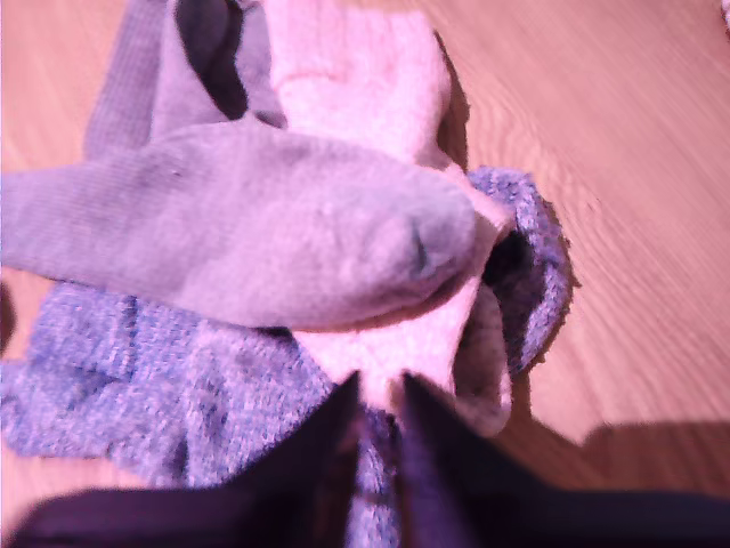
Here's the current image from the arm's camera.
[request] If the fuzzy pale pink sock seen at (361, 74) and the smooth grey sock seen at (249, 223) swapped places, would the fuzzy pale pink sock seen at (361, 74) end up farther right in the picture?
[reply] No
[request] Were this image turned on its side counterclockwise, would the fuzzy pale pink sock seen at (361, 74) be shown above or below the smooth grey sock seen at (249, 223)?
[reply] Above
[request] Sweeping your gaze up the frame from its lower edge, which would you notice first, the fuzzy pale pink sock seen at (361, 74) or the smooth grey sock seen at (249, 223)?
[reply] The smooth grey sock
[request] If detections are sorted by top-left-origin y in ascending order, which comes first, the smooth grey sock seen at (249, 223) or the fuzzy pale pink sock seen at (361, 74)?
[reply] The fuzzy pale pink sock
